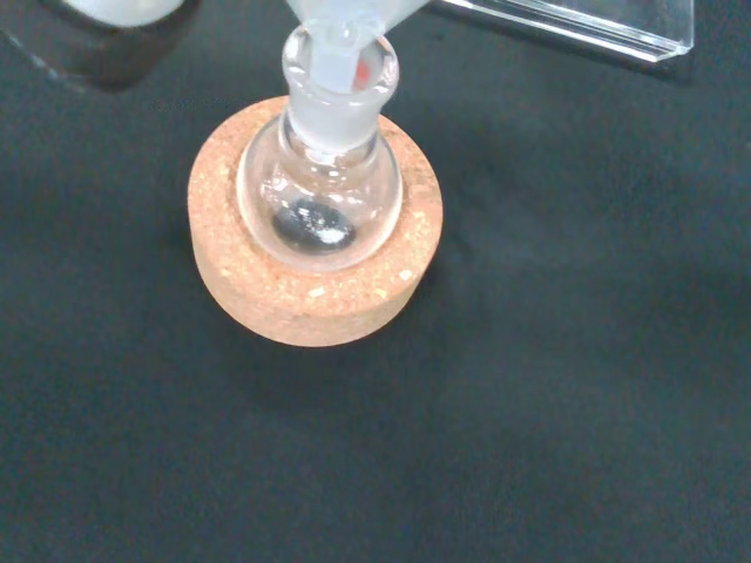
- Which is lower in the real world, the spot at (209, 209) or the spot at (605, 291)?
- The spot at (605, 291).
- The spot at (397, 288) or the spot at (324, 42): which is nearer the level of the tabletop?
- The spot at (397, 288).
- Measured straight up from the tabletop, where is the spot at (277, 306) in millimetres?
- Approx. 27 mm.
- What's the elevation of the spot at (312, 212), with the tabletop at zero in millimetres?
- Approx. 39 mm.
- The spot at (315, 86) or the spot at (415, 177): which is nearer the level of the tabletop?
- The spot at (415, 177).
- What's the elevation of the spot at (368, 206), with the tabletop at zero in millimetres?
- Approx. 39 mm.
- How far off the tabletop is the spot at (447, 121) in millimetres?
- Approx. 0 mm.
